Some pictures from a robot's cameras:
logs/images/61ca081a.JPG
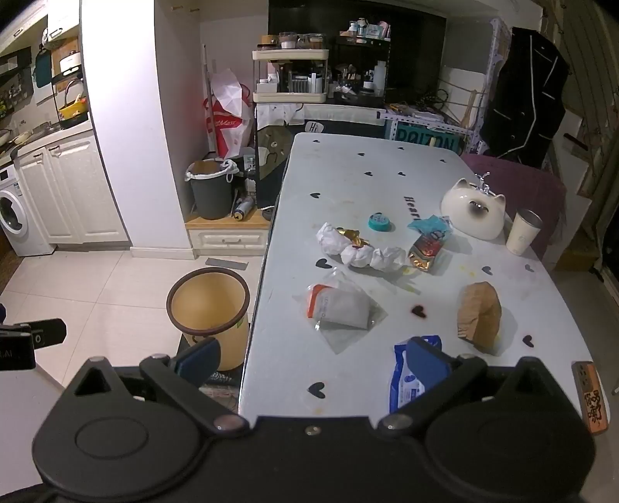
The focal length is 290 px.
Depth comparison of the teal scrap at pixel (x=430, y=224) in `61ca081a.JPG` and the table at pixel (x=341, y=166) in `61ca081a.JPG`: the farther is the table.
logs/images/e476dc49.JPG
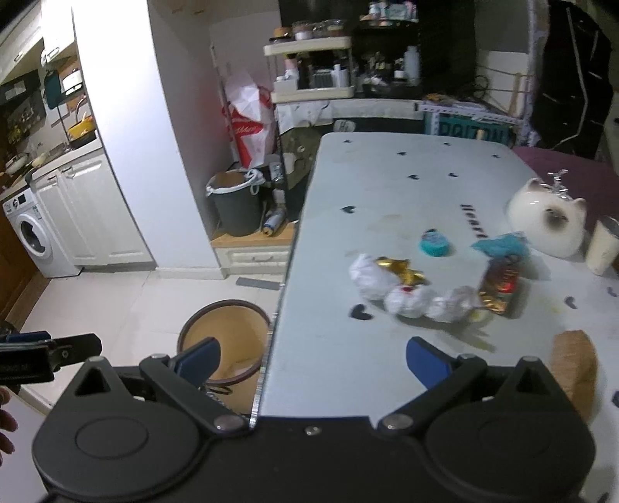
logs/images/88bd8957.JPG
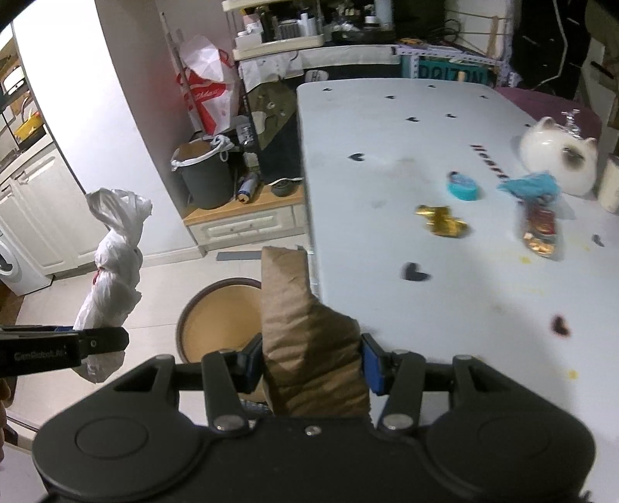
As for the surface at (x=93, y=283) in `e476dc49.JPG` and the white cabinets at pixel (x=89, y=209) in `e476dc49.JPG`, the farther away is the surface at (x=93, y=283) in `e476dc49.JPG`.
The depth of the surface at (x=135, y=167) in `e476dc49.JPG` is 1.09 m.
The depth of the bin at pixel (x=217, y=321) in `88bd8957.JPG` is 0.69 m.
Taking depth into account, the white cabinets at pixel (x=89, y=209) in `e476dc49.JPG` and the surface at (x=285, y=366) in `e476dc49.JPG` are 1.68 m apart.
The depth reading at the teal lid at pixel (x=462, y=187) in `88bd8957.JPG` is 0.38 m.
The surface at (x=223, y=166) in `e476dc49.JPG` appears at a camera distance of 1.45 m.
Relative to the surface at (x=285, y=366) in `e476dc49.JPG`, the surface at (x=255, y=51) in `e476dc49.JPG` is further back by 0.80 m.
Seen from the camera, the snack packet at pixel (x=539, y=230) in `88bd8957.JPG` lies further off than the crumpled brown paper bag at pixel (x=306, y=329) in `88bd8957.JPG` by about 0.19 m.
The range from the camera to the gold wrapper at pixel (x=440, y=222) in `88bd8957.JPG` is 0.34 m.
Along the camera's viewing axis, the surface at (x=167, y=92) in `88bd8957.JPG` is 1.03 m out.
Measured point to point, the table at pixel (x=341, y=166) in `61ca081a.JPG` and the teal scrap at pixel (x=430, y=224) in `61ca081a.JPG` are 0.41 m apart.
